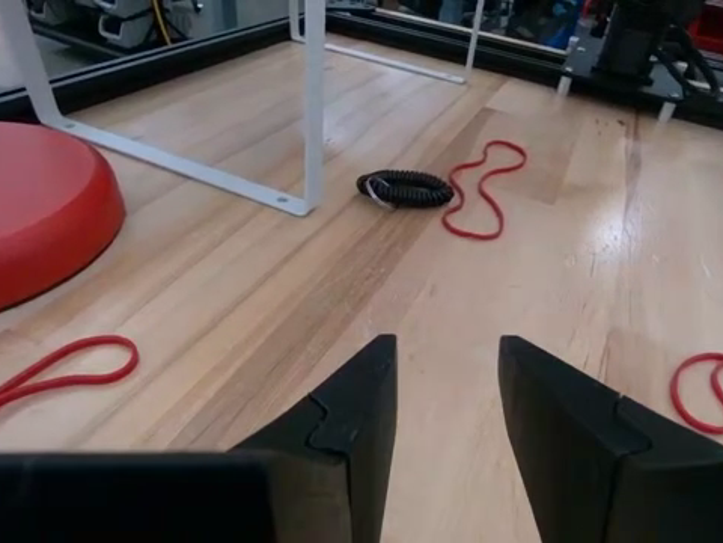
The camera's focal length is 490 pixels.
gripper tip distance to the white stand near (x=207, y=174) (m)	0.249
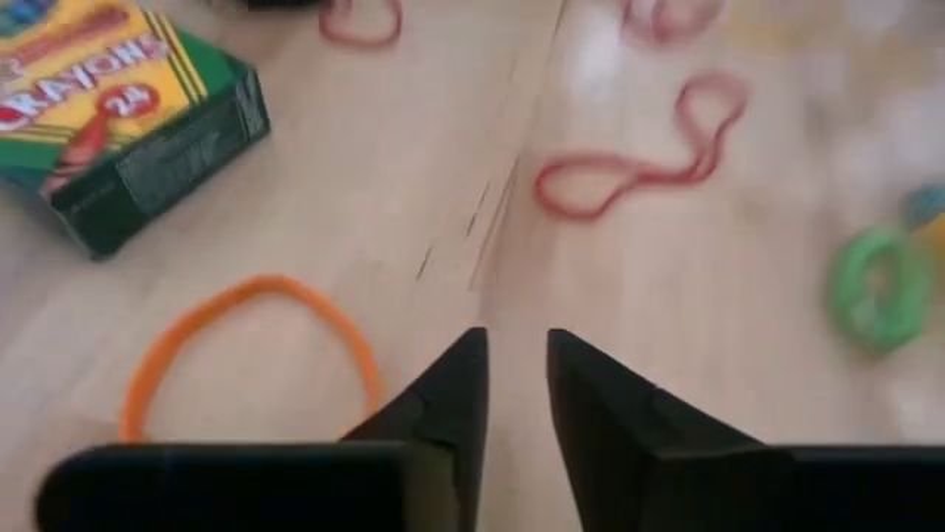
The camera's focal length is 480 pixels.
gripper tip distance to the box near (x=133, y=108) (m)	0.128
